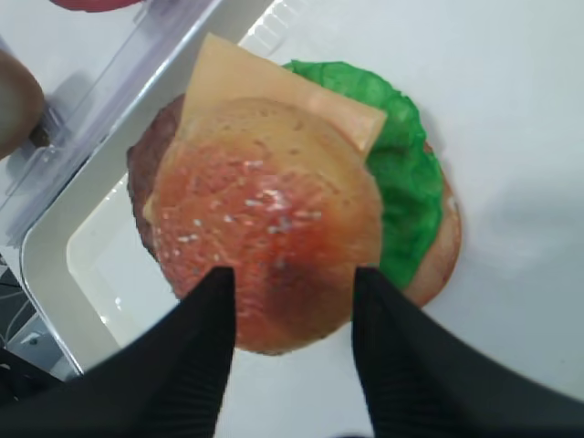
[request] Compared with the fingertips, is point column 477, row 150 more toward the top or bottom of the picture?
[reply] top
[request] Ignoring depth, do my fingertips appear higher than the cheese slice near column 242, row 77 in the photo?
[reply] no
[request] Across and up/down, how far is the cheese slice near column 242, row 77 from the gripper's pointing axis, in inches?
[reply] 0.8 to the left / 2.0 up
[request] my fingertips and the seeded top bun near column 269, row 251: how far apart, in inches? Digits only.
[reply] 0.6
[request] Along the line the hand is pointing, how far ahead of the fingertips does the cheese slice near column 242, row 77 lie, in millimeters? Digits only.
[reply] 76
